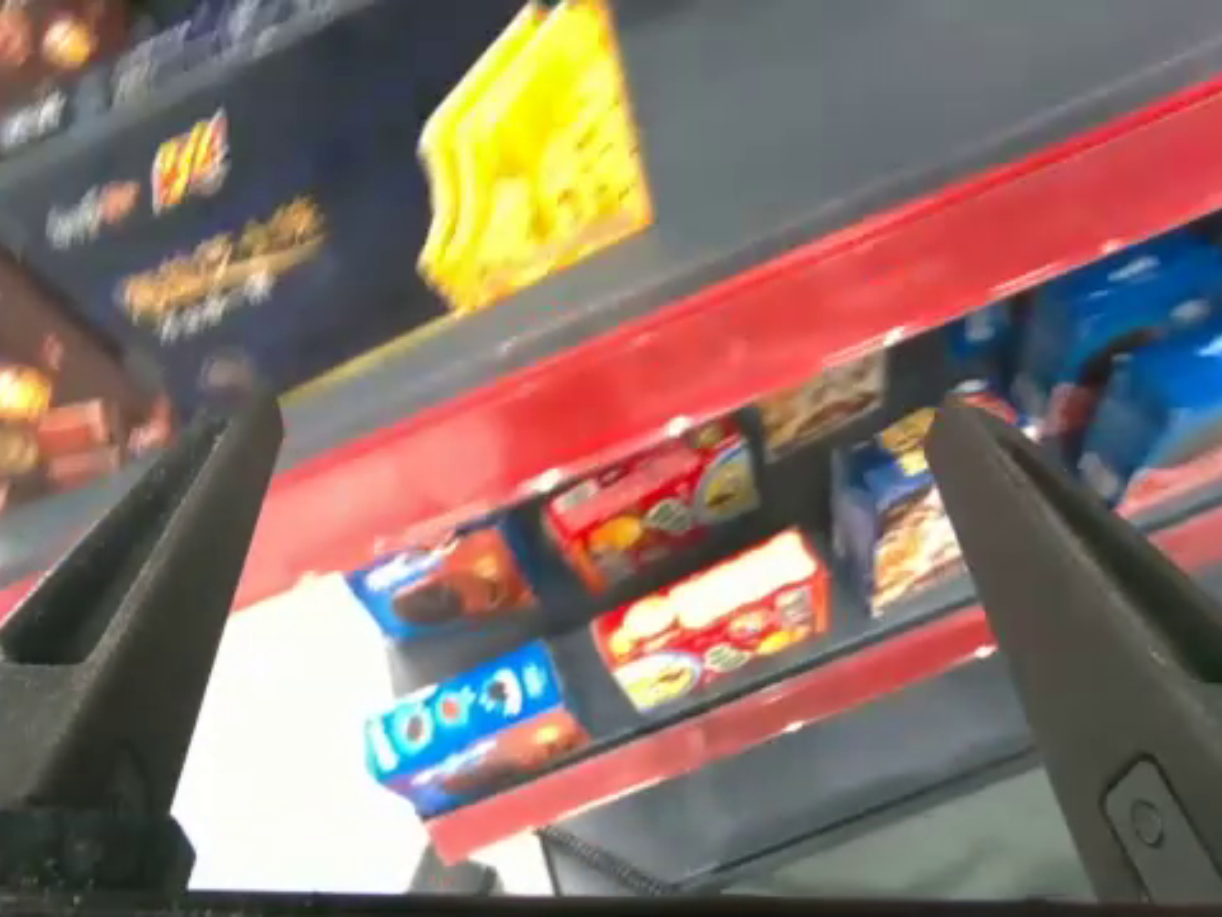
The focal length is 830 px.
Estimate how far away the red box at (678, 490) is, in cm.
58.8
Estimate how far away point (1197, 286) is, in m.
0.504
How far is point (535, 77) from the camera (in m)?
0.213
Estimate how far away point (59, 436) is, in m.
0.257
